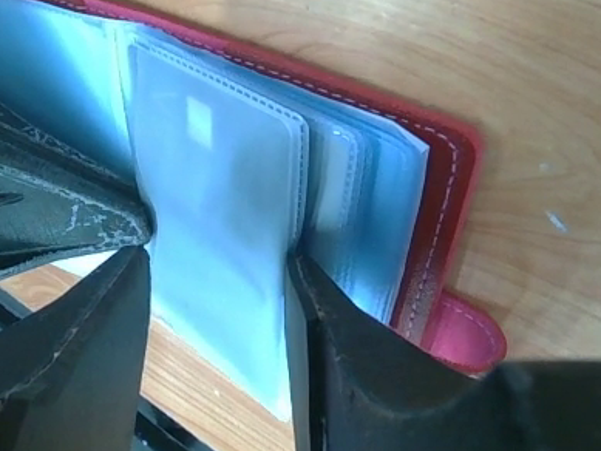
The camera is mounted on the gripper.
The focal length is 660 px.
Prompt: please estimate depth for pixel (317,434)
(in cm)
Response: It's 8 centimeters away.

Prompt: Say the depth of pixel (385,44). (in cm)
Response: It's 12 centimeters away.

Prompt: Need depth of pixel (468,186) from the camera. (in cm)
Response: Roughly 13 centimeters.

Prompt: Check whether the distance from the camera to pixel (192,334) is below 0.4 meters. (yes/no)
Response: yes

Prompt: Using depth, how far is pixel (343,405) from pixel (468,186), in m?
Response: Approximately 0.07 meters.

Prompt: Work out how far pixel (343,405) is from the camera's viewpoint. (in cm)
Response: Looks like 7 centimeters.

